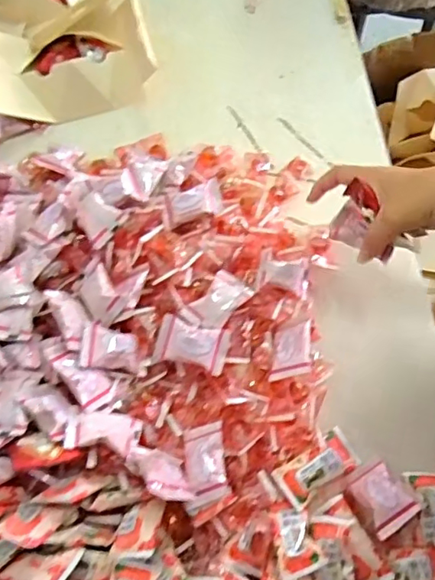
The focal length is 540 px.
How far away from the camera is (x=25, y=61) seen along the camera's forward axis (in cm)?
67.0

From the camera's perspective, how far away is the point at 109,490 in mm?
462

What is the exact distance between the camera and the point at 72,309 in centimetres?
50.1

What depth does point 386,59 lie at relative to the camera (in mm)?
894

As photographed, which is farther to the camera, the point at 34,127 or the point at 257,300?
the point at 34,127

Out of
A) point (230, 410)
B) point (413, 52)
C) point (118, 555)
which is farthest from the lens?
point (413, 52)

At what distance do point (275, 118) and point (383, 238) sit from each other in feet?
0.809

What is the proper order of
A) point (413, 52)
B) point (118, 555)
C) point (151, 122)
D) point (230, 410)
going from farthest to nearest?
point (413, 52) → point (151, 122) → point (230, 410) → point (118, 555)

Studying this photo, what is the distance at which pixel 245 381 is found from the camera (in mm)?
503

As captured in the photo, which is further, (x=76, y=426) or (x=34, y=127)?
(x=34, y=127)

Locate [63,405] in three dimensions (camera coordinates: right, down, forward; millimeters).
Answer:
(-133, 100, 472)

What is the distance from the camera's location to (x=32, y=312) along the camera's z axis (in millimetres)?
514

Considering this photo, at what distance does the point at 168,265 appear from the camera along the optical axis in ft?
1.738

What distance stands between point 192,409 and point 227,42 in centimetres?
44.9

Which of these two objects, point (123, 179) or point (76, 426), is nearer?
point (76, 426)

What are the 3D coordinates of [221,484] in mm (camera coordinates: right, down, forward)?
(4, 157, 438)

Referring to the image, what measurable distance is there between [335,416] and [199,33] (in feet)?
1.577

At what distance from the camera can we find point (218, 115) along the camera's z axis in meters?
0.631

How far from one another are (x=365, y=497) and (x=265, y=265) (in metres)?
0.228

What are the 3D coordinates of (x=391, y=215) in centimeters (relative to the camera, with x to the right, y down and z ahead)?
(14.2, -6.0, 43.1)

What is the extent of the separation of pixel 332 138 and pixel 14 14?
426 mm

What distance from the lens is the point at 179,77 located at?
2.086ft

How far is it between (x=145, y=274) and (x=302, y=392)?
188mm
